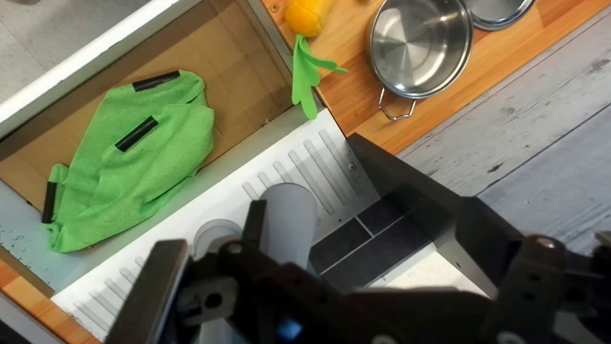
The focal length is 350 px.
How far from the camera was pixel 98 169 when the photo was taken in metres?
0.374

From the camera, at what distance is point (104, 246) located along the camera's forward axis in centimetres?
36.2

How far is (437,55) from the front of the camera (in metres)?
0.326

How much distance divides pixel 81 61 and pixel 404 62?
0.912 feet

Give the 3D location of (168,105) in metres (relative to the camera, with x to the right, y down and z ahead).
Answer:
(-0.143, -0.070, 0.368)

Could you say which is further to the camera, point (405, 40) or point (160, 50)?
point (160, 50)

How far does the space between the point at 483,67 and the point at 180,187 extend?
1.114ft

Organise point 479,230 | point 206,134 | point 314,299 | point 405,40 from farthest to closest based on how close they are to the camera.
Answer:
1. point 206,134
2. point 405,40
3. point 479,230
4. point 314,299

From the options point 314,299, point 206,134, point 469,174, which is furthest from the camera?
point 206,134

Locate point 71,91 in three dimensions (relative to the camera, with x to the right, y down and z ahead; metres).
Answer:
(-0.239, -0.083, 0.359)

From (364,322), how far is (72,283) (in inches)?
13.60

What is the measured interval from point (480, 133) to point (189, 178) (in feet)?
0.992

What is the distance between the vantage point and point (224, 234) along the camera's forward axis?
1.058ft

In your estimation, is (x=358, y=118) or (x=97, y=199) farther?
(x=97, y=199)

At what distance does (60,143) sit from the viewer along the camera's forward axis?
36.8 cm

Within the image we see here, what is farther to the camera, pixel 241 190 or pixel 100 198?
pixel 100 198

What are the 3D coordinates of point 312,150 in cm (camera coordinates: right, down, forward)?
(0.7, -2.2, 34.0)

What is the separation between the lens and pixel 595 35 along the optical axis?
1.101ft

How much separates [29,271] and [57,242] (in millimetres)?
46

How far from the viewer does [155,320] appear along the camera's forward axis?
8.3 cm

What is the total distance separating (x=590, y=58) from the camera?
0.313 m

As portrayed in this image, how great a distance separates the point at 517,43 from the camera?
35.2 cm

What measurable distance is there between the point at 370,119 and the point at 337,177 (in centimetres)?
6.6
